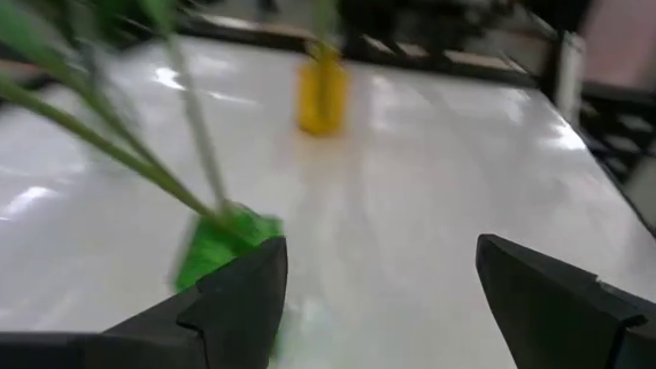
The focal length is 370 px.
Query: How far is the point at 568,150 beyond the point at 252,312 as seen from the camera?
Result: 41.7 cm
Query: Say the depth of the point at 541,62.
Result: 65.9 cm
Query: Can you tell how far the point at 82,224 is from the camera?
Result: 31.5 cm
